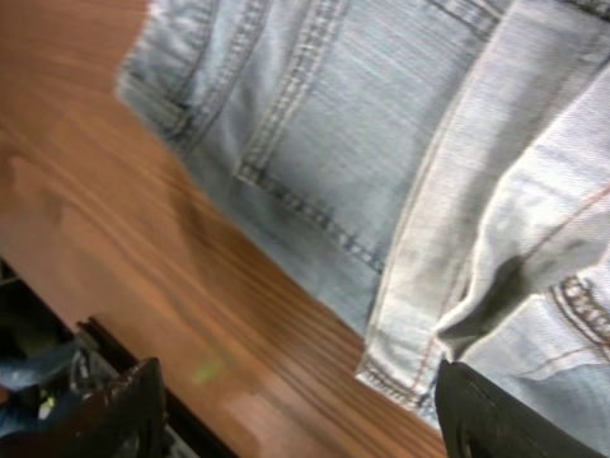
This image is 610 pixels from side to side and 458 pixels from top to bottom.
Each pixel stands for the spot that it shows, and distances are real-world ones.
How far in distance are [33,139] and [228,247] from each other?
315 mm

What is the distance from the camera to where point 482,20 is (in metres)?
0.141

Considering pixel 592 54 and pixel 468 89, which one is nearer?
pixel 592 54

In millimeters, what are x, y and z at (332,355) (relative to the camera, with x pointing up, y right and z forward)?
(-81, 18, 264)

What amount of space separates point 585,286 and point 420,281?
64 mm

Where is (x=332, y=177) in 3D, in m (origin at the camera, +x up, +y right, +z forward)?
(0.025, 0.013, 0.199)

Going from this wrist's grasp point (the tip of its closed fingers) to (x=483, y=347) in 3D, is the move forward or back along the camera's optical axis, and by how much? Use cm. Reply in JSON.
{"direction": "forward", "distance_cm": 5.6}

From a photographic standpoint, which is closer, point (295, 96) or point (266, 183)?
point (295, 96)

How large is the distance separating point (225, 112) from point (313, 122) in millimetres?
54

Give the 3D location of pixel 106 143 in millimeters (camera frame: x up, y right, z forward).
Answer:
(77, -177, 368)

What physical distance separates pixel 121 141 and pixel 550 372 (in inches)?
13.59

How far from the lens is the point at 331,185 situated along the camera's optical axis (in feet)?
0.660

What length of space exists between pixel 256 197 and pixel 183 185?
0.112 metres

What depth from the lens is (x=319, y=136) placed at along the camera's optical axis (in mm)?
197

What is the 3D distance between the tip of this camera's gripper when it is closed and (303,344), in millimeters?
188

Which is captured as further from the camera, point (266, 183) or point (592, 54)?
point (266, 183)

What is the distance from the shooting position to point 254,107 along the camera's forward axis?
0.213m

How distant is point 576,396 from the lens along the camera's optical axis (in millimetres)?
146

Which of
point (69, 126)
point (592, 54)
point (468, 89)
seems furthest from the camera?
point (69, 126)

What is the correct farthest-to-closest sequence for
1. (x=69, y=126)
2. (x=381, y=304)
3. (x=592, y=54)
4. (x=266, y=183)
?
(x=69, y=126), (x=266, y=183), (x=381, y=304), (x=592, y=54)

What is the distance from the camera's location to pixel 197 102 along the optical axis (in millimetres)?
228

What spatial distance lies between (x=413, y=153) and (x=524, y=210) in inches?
1.98

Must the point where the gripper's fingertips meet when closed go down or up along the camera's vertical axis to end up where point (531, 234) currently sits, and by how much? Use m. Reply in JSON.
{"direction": "up", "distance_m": 0.033}

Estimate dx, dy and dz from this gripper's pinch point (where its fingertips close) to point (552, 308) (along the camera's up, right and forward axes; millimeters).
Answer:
(8, 82, 42)

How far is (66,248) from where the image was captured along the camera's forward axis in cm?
47.4

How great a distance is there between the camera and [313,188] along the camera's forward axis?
0.207m

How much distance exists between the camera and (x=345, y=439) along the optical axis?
0.276m
